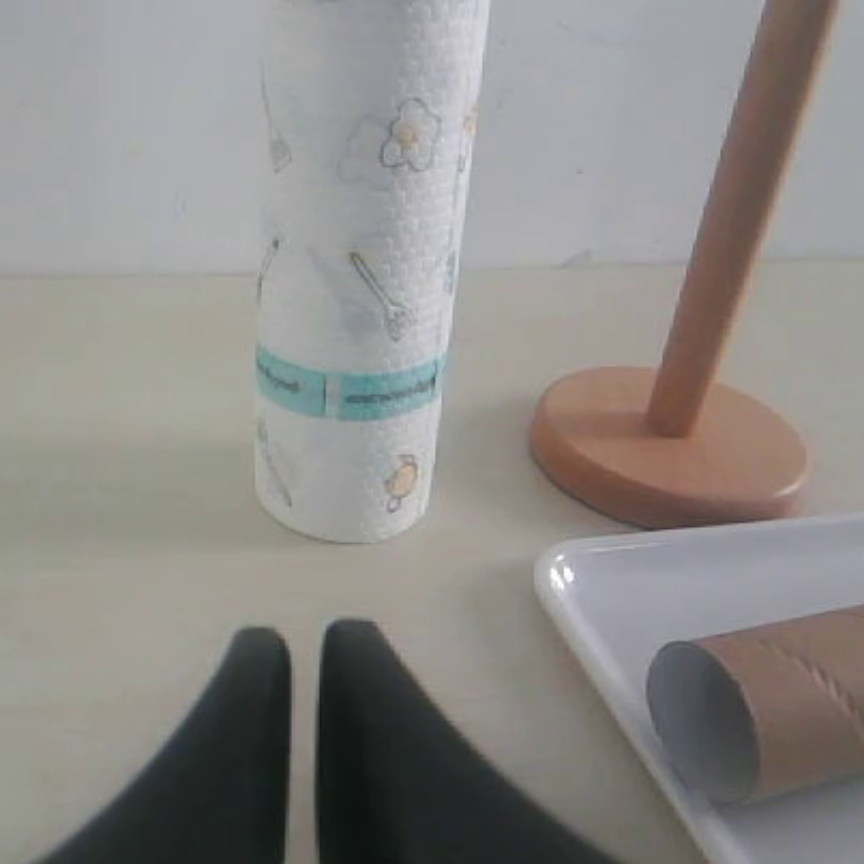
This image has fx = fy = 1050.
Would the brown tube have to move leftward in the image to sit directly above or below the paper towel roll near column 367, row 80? Yes.
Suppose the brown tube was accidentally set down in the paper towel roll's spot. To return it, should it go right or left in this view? Right.
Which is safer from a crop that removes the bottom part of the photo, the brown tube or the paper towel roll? The paper towel roll.
